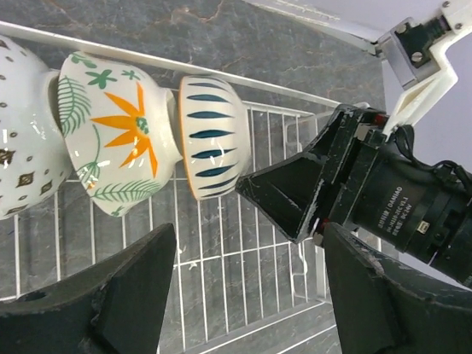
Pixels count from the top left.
The maximum extent of the small round white ceramic bowl at (212, 115) is roughly 9.9 cm.
Along the camera's viewing axis, the small round white ceramic bowl at (212, 115) is 25.3 cm out.
